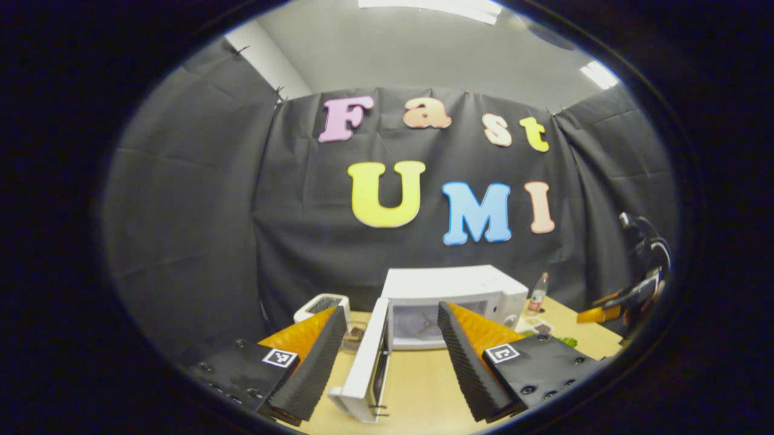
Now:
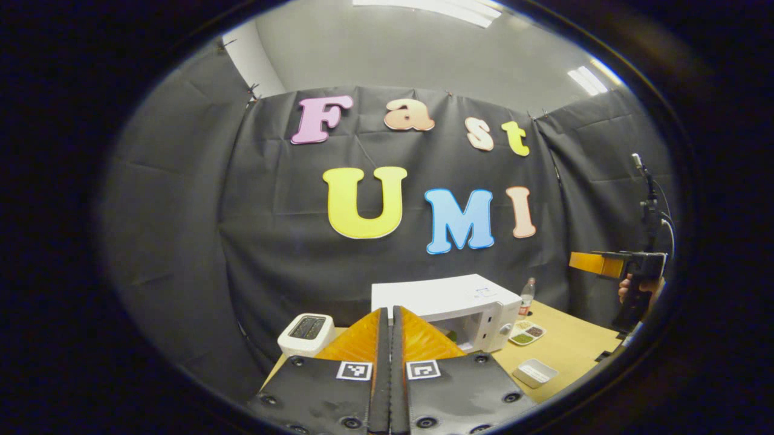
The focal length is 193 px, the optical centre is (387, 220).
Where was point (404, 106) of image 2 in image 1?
[422, 105]
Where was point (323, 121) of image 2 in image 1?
[347, 120]
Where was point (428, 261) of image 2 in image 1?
[445, 251]
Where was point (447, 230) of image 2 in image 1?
[463, 222]
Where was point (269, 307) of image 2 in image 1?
[292, 288]
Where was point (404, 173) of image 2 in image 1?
[422, 167]
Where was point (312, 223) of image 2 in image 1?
[338, 213]
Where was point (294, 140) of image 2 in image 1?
[321, 138]
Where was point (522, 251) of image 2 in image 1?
[540, 246]
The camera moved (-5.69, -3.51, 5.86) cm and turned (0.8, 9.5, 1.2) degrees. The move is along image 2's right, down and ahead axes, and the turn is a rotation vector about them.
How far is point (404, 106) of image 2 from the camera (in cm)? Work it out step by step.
Match in image 1: (422, 105)
Lens distortion: too large to triangulate
Depth ≈ 88.7 cm
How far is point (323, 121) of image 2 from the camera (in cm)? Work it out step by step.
Match in image 1: (347, 120)
Lens distortion: too large to triangulate
Depth ≈ 83.2 cm
